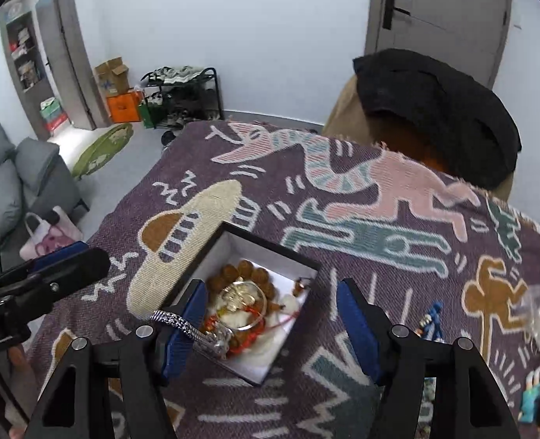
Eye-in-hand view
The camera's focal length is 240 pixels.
Taking depth into account, what's the distance between the shoe rack seen at x=182, y=97 and the black garment seen at x=436, y=109 (millimeters)? Answer: 1716 millimeters
Tell which is farther away: the patterned purple cloth seen at x=385, y=203 or the shoe rack seen at x=182, y=97. Answer: The shoe rack
Could you check if pixel x=163, y=70 is closer to the camera than 3000 millimeters? (Y/N) Answer: Y
